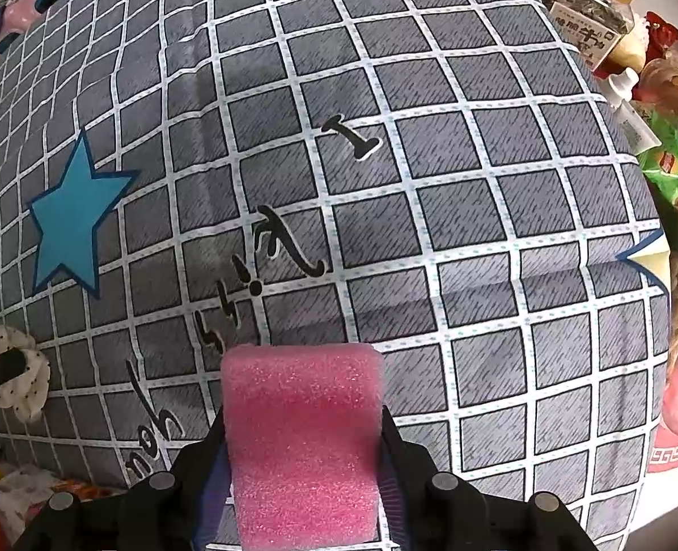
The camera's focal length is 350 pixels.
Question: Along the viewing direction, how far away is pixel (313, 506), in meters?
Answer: 0.088

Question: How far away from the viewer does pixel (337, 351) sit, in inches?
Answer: 3.9

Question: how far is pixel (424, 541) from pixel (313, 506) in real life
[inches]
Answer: 1.8

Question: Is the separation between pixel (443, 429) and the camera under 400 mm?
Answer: yes

